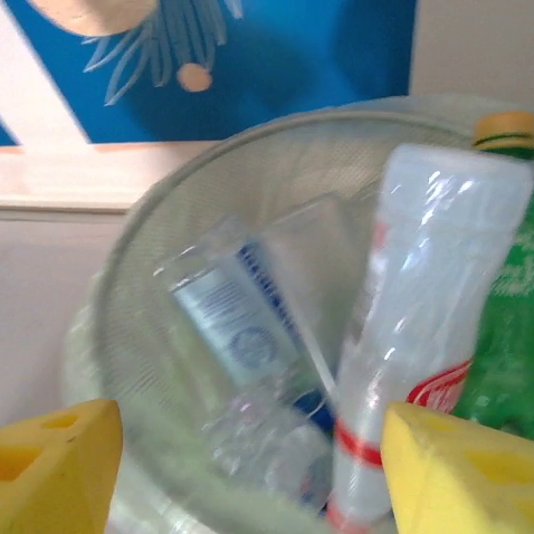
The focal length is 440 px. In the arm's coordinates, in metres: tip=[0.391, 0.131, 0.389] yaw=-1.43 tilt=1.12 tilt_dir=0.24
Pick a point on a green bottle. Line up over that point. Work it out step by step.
Green bottle: at (512, 388)
Spot straight below the gripper: (302, 502)
Error right in the image ≈ 0.098 m
Error up in the image ≈ 0.047 m
Image right, in the arm's axes = (cos(yaw), sin(yaw)) = (cos(-1.43), sin(-1.43)) = (0.140, -0.990)
Image up, in the arm's axes = (-sin(yaw), cos(yaw)) = (0.990, 0.140)
Move = error right × image right + error up × image up = 0.098 × (0.140, -0.990) + 0.047 × (0.990, 0.140) = (0.060, -0.090) m
New position = tip + move = (0.391, 0.131) + (0.060, -0.090) = (0.451, 0.041) m
Length of the move = √(0.060² + (-0.090)²) = 0.108 m
Lined up already (within 0.02 m)? 0.108 ≥ 0.02, so no
